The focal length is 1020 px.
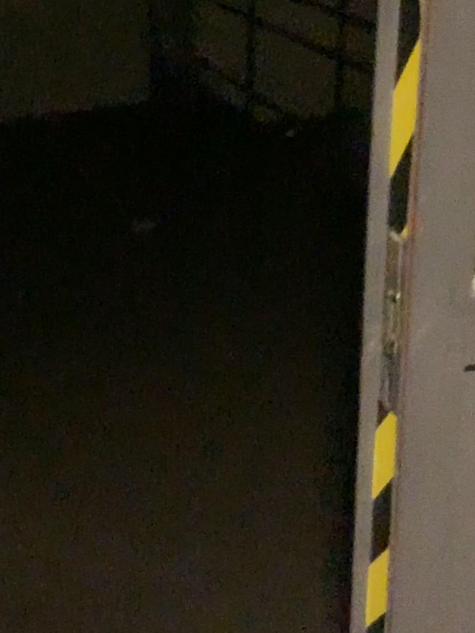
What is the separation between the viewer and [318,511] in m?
2.43

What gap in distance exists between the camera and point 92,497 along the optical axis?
2.44 meters

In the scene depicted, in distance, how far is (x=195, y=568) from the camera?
7.33ft

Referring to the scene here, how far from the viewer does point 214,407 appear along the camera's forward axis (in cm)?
277

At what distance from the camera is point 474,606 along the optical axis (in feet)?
3.99

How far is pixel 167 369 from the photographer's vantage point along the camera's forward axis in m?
2.95

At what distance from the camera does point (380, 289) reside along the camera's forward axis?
3.40 feet

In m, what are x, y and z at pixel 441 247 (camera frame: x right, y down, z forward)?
(0.19, -0.07, 0.98)

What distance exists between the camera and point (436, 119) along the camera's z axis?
0.92 m

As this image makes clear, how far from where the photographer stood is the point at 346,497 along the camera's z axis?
1177 mm
